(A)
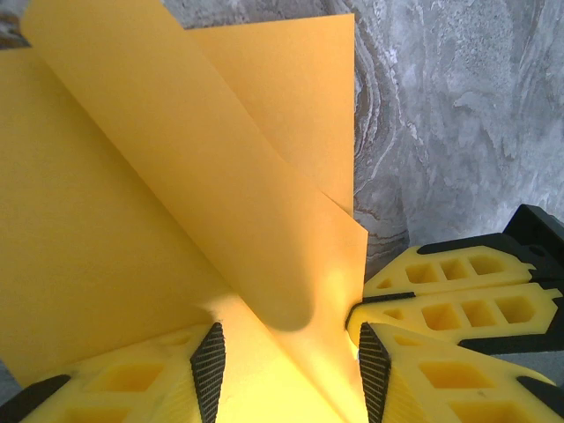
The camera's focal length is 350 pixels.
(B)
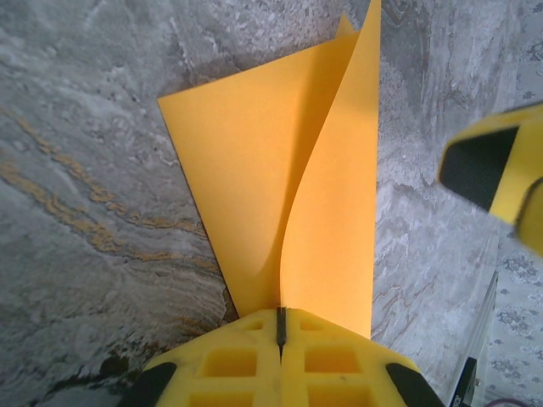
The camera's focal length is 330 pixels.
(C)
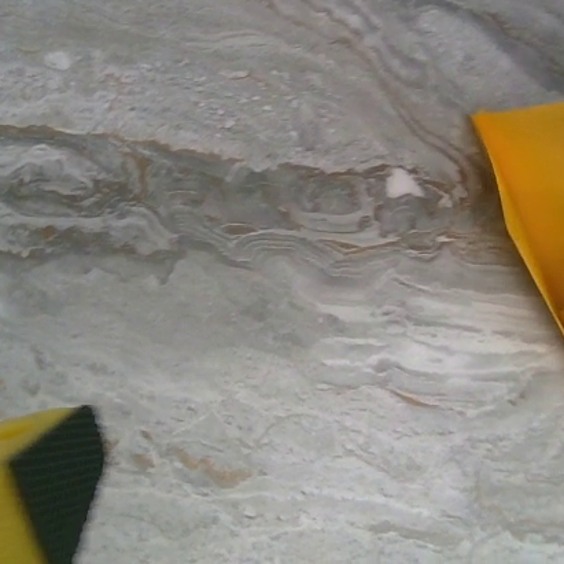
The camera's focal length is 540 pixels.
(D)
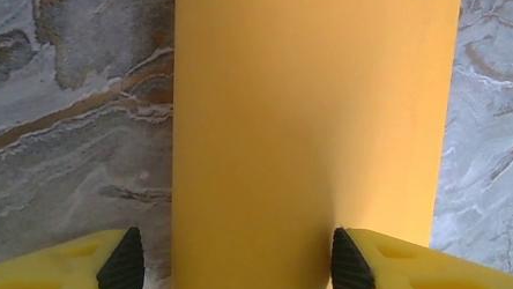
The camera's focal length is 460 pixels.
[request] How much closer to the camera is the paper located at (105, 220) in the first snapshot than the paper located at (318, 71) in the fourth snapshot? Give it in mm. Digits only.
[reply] 26
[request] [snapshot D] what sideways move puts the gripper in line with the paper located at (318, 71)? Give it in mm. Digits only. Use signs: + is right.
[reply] 16
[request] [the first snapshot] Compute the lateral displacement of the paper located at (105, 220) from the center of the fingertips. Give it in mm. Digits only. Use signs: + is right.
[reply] -36
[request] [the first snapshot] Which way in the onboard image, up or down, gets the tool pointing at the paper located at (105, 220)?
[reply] up
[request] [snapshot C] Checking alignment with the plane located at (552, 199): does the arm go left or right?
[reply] right
